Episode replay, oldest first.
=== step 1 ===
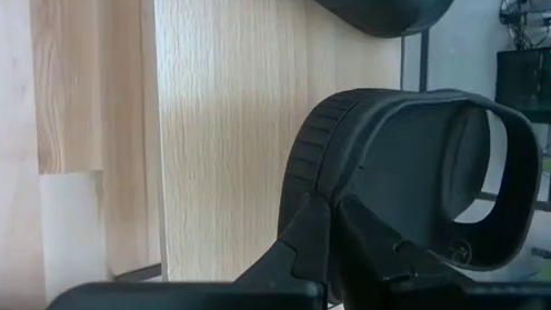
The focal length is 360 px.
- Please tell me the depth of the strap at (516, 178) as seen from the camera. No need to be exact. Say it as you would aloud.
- Nineteen centimetres.
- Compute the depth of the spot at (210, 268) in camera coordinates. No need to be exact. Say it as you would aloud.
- Twenty-one centimetres.
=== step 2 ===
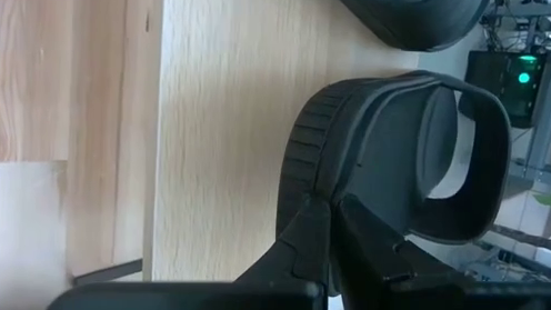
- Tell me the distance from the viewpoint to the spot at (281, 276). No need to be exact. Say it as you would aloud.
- Six centimetres.
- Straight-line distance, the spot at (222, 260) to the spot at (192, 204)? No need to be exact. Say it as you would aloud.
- Four centimetres.
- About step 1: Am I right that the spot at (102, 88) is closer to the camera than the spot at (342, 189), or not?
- No.
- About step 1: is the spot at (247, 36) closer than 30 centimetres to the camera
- Yes.
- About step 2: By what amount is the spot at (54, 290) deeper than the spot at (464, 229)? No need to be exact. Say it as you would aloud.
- Seven centimetres.
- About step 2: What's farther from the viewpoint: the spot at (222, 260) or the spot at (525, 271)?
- The spot at (525, 271).
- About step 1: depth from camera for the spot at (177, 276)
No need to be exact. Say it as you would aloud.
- Twenty centimetres.
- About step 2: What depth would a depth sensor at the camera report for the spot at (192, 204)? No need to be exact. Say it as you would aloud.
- Seventeen centimetres.
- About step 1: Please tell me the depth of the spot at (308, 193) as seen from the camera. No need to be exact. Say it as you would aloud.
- Eleven centimetres.
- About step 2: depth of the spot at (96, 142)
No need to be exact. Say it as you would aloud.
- Twenty-eight centimetres.
